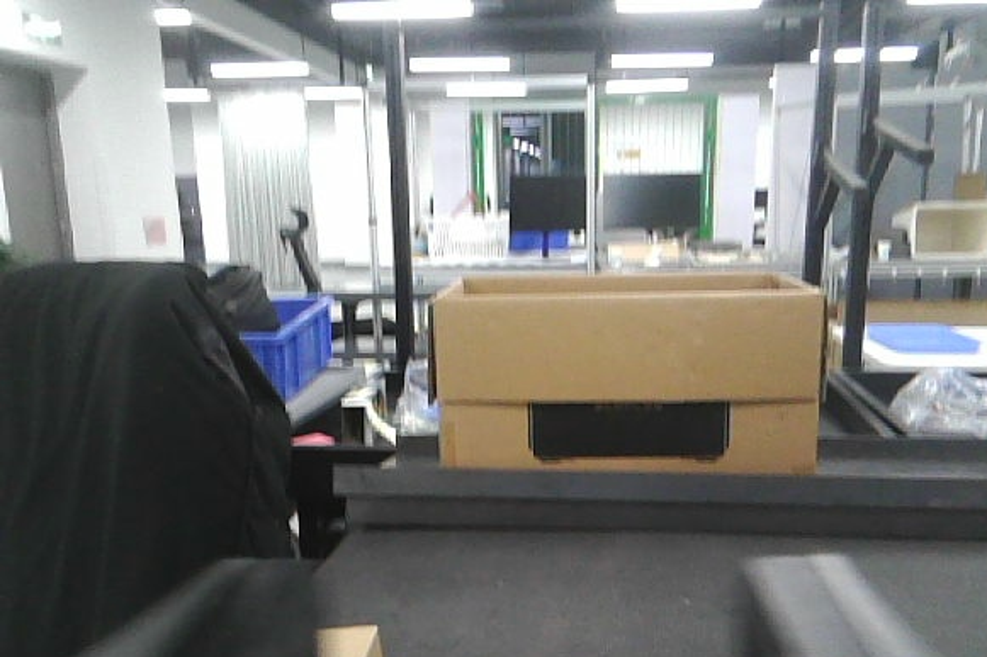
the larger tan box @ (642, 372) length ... 0.45m
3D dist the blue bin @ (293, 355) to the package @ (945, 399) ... 1.30m
